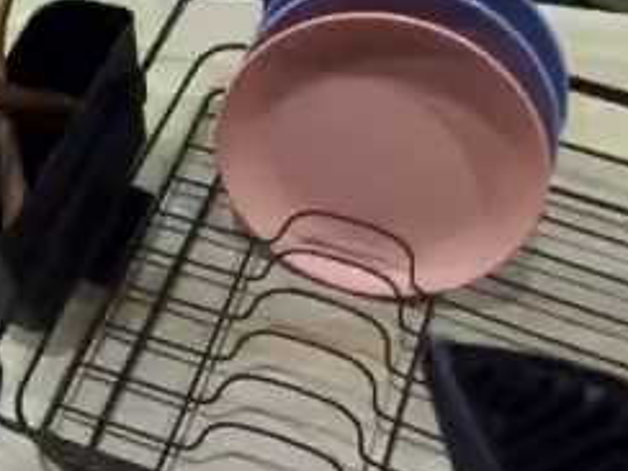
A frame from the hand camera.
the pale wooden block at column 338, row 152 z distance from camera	not found
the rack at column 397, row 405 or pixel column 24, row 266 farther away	the rack at column 397, row 405
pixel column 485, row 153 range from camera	50.3 centimetres
